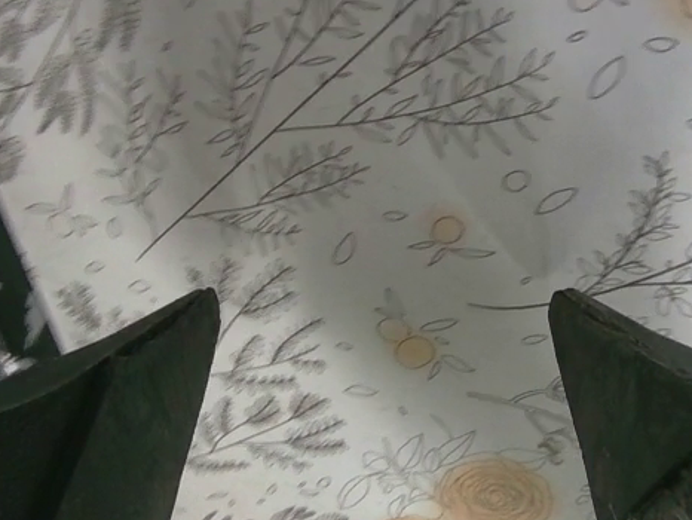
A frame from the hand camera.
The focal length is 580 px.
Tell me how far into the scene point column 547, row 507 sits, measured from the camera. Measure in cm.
19.6 centimeters
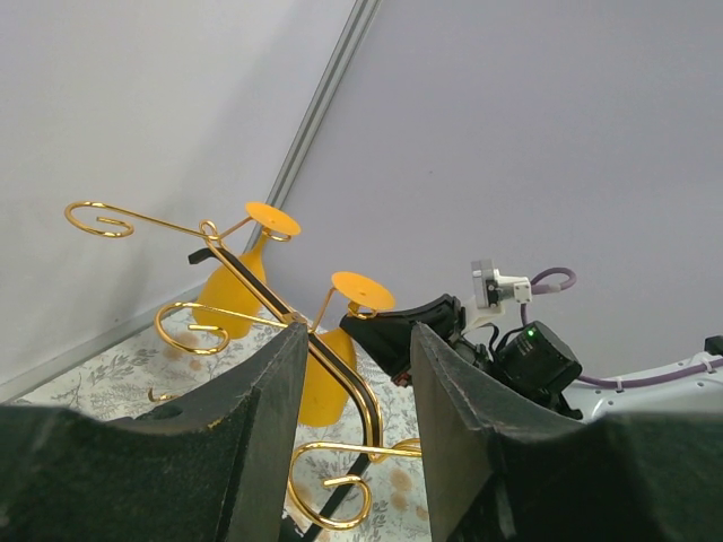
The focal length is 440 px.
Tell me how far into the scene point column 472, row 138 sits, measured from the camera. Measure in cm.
80.1 centimeters
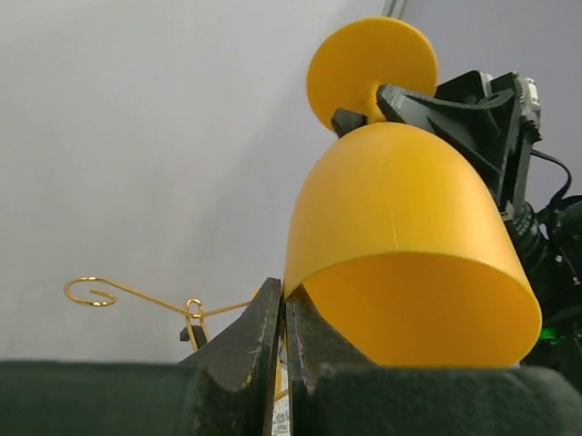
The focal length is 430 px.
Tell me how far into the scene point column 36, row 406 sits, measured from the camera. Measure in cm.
3.2 centimeters
